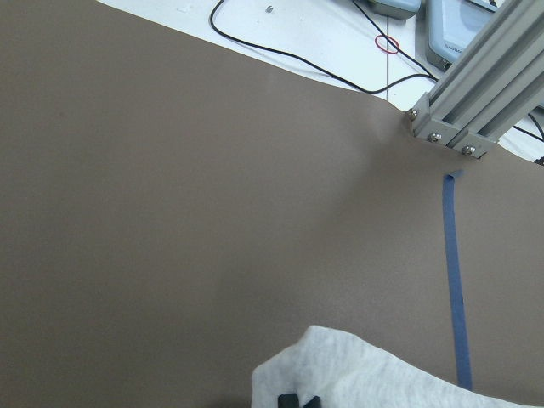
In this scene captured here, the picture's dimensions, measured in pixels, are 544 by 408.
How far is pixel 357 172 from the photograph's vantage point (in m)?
0.294

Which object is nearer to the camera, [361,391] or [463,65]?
[361,391]

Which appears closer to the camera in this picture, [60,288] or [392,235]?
[60,288]

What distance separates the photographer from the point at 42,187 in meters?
0.220

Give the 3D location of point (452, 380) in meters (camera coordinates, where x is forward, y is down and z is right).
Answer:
(0.229, 0.101, 0.105)

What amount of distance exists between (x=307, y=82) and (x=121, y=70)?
0.145 m

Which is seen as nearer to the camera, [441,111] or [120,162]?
[120,162]

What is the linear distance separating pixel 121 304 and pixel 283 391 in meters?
0.090

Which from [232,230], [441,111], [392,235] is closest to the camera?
[232,230]

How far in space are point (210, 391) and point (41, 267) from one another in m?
0.104

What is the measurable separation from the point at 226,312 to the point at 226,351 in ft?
0.066

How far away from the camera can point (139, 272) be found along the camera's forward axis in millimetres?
211

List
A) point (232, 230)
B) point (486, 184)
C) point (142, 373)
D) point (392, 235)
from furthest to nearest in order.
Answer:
point (486, 184), point (392, 235), point (232, 230), point (142, 373)

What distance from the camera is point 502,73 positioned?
270 mm

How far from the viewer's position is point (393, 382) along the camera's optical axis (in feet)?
0.662

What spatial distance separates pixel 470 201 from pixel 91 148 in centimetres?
27.8

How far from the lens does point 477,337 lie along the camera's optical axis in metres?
0.249

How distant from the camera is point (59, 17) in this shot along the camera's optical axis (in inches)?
11.37

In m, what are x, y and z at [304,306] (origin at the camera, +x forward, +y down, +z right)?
(0.227, 0.057, 0.019)

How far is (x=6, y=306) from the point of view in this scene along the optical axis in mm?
184

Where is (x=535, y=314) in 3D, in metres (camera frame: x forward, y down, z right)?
(0.272, 0.075, 0.182)

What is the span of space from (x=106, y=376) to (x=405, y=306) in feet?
0.565

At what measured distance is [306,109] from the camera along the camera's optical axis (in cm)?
31.4
